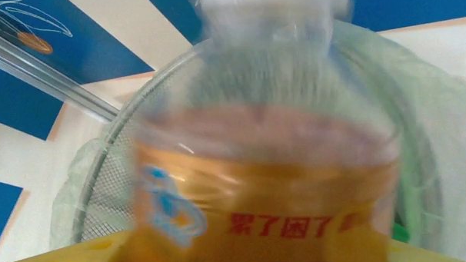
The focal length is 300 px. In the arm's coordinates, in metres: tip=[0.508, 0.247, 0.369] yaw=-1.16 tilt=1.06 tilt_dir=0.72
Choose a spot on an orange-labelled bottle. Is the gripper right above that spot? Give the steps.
Orange-labelled bottle: pixel (267, 207)
Going straight down, the gripper lands at: (246, 245)
Error right in the image ~ 0.020 m
Error up in the image ~ 0.001 m
Image right, in the arm's axes = (cos(yaw), sin(yaw)) = (cos(-1.16), sin(-1.16)) = (0.399, -0.917)
Image up, in the arm's axes = (-sin(yaw), cos(yaw)) = (0.917, 0.399)
Move = error right * image right + error up * image up = 0.020 * (0.399, -0.917) + 0.001 * (0.917, 0.399) = (0.009, -0.018) m
New position = tip + move = (0.508, 0.247) + (0.009, -0.018) = (0.517, 0.229) m
Length of the move = sqrt(0.009**2 + (-0.018)**2) = 0.02012 m
Lined up (within 0.02 m)? 0.02012 >= 0.02, so no
